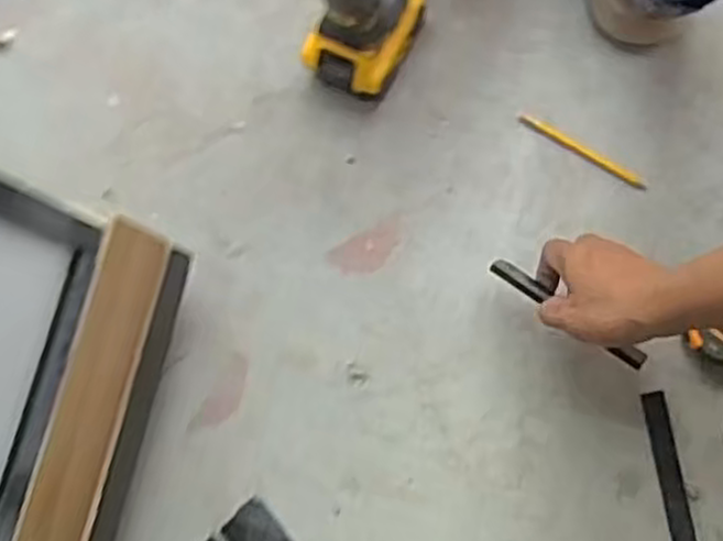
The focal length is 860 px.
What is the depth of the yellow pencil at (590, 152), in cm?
80.7
